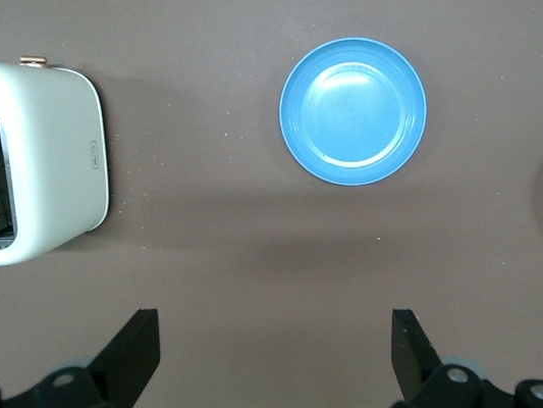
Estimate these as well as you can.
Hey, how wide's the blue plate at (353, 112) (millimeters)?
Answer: 202
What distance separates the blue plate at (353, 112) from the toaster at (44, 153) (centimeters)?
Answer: 37.7
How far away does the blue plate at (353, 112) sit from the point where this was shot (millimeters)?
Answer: 547
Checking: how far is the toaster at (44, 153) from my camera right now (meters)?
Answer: 0.429
